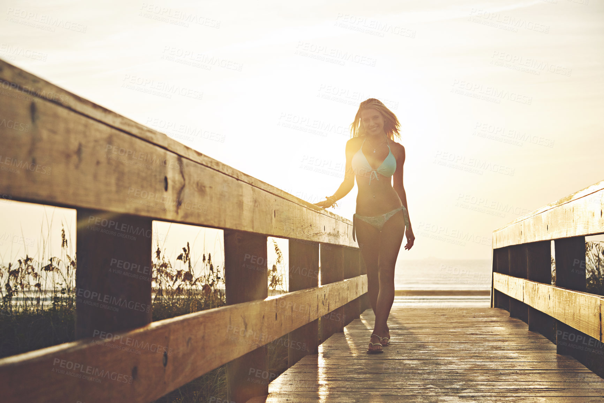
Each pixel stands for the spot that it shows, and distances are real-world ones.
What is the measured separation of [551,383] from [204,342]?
2.16 m

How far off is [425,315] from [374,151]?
324 cm

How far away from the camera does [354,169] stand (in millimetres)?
4324

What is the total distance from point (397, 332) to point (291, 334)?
1714 millimetres

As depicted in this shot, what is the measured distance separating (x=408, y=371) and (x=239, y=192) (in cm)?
190

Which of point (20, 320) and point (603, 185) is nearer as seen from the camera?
point (603, 185)

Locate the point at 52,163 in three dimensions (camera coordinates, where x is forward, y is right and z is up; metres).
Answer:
(0.98, -0.50, 0.08)

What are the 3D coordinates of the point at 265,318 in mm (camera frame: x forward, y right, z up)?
(2371, -177, -567)

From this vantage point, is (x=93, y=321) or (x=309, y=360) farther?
(x=309, y=360)

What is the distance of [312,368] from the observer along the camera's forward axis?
327 centimetres

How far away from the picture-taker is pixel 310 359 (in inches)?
139

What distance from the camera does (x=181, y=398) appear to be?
395 centimetres

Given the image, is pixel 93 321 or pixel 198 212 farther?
pixel 198 212

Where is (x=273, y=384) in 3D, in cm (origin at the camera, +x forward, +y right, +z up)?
(287, -17, -107)

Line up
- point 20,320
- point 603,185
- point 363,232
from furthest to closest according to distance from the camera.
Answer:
point 20,320 → point 363,232 → point 603,185

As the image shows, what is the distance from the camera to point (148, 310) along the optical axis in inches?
52.9

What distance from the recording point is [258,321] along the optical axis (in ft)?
7.41

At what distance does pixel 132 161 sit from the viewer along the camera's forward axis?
1.24 meters

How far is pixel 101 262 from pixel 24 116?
0.43 m

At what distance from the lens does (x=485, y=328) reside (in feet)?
16.9

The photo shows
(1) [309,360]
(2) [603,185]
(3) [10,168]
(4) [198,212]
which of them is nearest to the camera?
(3) [10,168]

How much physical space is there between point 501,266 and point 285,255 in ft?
10.2

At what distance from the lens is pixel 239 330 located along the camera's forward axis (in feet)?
6.56
